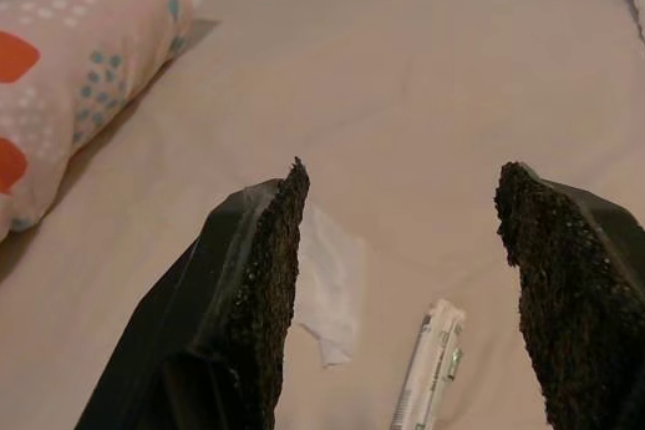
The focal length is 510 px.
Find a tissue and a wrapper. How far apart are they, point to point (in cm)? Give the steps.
Tissue: pixel (326, 283), depth ≈ 45.3 cm
Wrapper: pixel (425, 385), depth ≈ 38.0 cm
Offset across the image ≈ 9.7 cm
Depth offset = 45.3 - 38.0 = 7.3 cm
Straight-line distance = sqrt(offset across the image^2 + depth offset^2) = sqrt(9.7^2 + 7.3^2) = 12.1 cm
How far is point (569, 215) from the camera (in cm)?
7.9
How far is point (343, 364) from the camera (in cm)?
40.5
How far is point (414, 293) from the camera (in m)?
0.448
